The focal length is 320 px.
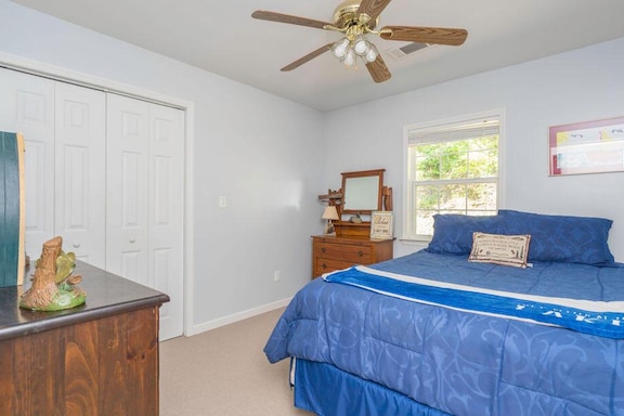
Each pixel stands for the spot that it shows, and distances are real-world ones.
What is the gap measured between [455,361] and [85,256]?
2582 mm

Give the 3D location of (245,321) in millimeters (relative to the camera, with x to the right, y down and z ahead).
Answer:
(-686, 1175, 3370)

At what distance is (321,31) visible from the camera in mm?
2365

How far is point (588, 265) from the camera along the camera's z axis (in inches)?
86.6

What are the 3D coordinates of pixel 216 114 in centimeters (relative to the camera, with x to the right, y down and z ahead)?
(-93, -91, 321)

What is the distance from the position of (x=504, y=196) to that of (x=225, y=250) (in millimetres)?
2716

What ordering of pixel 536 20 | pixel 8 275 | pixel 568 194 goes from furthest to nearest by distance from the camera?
1. pixel 568 194
2. pixel 536 20
3. pixel 8 275

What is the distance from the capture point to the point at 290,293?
397 centimetres

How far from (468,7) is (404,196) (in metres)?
1.93

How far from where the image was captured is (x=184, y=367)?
2.38 m

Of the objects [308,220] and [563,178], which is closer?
[563,178]

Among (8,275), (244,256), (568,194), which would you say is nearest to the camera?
(8,275)

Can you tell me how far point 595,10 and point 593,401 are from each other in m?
2.40

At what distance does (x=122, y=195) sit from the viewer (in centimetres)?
266

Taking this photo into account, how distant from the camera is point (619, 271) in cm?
203

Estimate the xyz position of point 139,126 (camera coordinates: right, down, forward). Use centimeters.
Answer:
(-143, -68, 275)

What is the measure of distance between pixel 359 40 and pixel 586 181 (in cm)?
221

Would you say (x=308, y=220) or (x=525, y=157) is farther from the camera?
(x=308, y=220)

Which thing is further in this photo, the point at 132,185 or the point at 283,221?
the point at 283,221

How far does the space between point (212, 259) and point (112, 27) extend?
2018 millimetres

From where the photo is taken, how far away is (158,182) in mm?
2860

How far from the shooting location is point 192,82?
3023mm

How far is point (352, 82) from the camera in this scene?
11.0 ft
